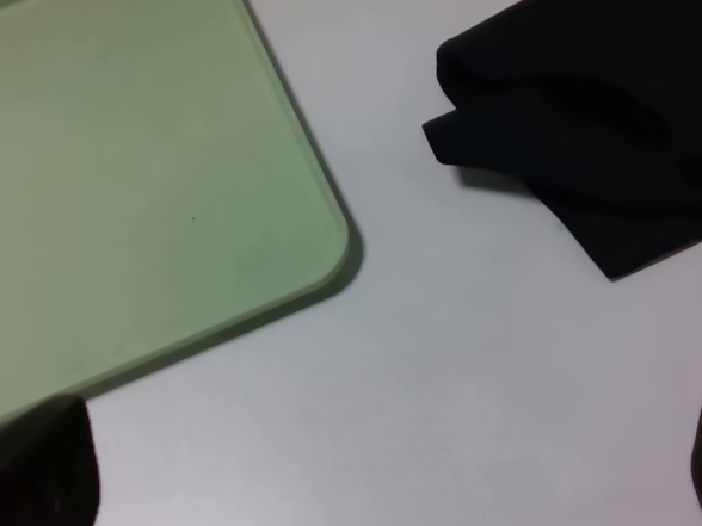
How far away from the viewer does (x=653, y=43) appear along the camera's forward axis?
1.351ft

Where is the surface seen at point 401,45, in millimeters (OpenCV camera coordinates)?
(34, -147, 489)

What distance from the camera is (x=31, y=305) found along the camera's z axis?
42.8 cm

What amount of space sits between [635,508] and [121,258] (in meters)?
0.305

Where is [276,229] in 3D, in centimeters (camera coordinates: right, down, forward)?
(-4.4, -2.0, 42.4)

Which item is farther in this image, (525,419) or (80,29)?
(80,29)

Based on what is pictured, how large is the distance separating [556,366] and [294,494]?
0.467 feet

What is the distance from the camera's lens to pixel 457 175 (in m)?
0.430

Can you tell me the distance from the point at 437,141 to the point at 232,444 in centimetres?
19.5

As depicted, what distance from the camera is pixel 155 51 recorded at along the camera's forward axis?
1.693 feet

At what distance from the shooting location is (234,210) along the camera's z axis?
1.432 feet

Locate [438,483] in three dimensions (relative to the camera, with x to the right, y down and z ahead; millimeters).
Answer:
(41, 103, 342)

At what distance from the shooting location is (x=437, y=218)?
1.368 feet

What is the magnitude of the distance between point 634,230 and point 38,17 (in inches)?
17.97

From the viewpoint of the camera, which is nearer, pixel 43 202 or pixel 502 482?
pixel 502 482

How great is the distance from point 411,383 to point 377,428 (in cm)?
2.8

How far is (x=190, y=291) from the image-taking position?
0.414 meters

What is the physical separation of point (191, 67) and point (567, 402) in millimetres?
331

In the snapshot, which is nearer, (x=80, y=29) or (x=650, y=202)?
(x=650, y=202)

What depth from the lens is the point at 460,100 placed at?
43.0 centimetres

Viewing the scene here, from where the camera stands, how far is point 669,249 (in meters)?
0.374
